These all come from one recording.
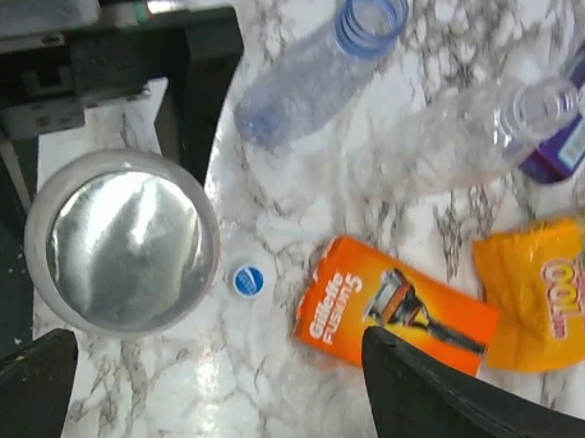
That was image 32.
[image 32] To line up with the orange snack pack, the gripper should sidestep right.
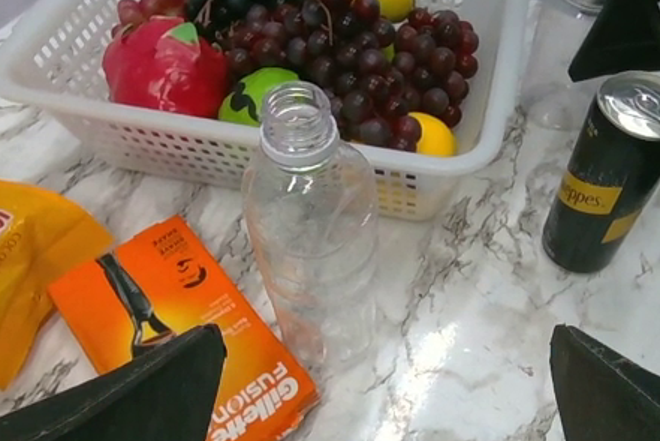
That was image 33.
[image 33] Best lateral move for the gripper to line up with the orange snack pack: left.
